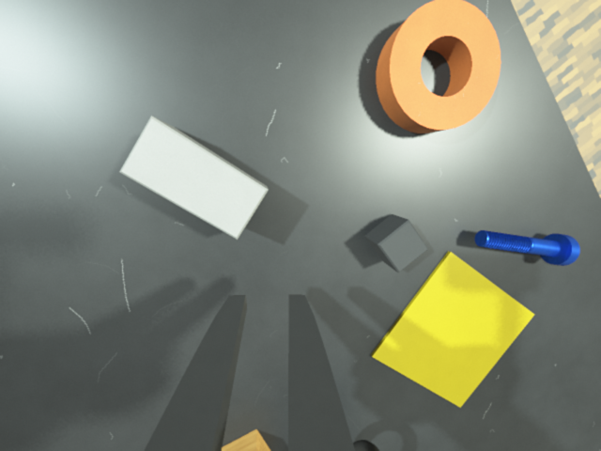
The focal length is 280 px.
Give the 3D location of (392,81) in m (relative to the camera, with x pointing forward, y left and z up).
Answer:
(0.157, -0.051, 0.081)

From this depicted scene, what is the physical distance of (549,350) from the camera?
23.7 centimetres

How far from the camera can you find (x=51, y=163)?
15.8cm

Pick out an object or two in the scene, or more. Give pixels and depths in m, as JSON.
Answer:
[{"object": "block", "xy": [396, 242], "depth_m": 0.171}, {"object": "bolt", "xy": [552, 248], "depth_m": 0.196}, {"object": "tile", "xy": [453, 331], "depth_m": 0.216}]

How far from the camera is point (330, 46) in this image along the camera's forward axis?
167 millimetres

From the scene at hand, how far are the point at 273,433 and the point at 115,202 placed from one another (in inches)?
7.86

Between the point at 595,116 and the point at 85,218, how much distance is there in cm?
137.7

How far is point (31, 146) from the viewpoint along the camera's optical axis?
15.5 cm

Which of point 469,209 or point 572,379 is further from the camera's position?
point 572,379

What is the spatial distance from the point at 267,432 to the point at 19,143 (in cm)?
24.7

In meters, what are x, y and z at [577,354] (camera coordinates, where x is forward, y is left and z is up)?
(0.242, -0.239, -0.111)

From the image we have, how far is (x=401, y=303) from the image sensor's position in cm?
20.7

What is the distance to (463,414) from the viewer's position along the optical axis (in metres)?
0.24

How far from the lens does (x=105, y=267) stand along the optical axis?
173 mm

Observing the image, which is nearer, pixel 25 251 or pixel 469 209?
pixel 25 251

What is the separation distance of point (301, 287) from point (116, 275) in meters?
0.12

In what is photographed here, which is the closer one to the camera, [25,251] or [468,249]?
[25,251]

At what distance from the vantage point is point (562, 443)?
260 mm
